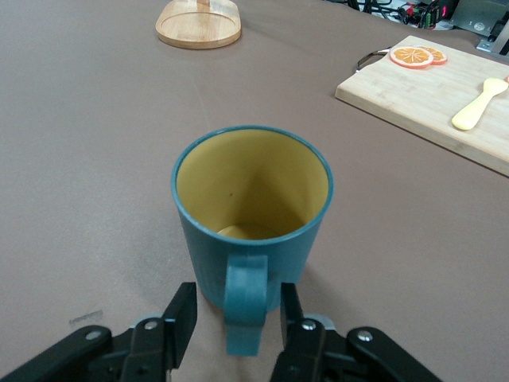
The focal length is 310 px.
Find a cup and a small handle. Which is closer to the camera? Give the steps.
Cup: at (251, 186), depth ≈ 22.2 cm
Small handle: at (244, 306), depth ≈ 12.6 cm
Compare the depths: 12.6 < 22.2
Answer: small handle
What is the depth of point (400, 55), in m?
0.44
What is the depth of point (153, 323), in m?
0.12
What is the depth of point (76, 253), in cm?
22.8
